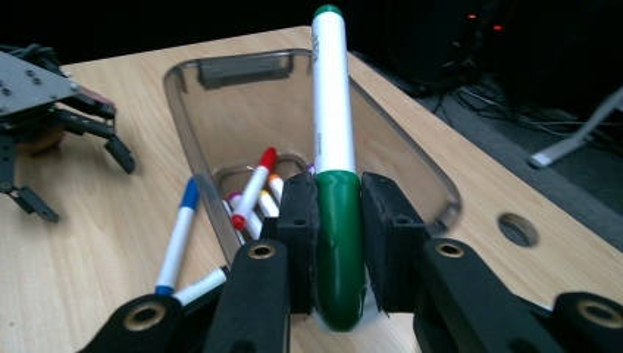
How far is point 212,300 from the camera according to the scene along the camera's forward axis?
0.220ft

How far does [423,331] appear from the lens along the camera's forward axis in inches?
2.71

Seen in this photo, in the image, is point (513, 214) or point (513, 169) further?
point (513, 169)

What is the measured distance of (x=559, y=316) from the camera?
5.6 cm

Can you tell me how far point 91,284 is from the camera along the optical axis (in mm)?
269

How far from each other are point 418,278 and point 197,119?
0.964 feet

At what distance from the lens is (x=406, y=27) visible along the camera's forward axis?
154.9 cm

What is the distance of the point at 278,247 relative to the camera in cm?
7.0

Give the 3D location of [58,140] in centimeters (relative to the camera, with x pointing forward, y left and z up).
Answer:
(35.4, 28.2, 4.0)

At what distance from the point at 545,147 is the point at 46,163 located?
6.366 ft

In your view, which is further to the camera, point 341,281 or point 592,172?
point 592,172

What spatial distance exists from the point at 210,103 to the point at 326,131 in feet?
0.74

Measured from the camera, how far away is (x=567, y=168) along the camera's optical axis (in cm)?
151.7

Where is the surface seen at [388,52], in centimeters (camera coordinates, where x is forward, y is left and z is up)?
(163.3, -39.8, 63.7)

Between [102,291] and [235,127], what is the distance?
19.7 centimetres

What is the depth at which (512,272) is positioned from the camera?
33.4 centimetres

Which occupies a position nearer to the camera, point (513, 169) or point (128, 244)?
point (128, 244)
